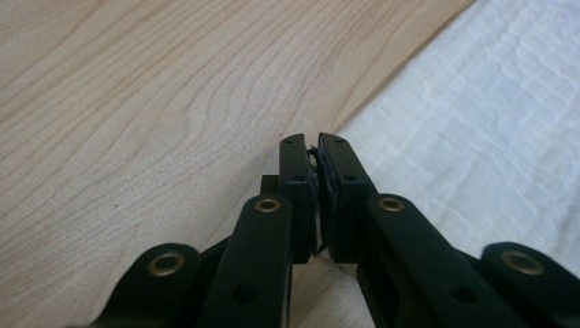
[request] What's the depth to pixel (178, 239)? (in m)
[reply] 0.103 m
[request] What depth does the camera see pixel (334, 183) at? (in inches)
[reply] 3.2 in
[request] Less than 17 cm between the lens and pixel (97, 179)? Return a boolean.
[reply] true
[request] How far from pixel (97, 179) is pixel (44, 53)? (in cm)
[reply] 6.2 cm
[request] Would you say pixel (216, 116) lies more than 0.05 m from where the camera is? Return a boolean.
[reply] true
